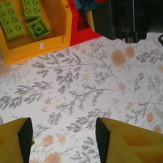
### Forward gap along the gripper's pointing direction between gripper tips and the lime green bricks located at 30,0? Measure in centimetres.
Roughly 24 cm ahead of the tips.

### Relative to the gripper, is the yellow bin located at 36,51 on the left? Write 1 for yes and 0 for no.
1

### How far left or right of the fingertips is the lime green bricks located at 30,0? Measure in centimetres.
About 6 cm to the left.

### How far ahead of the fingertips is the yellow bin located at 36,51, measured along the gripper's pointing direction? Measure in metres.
Close to 0.18 m.

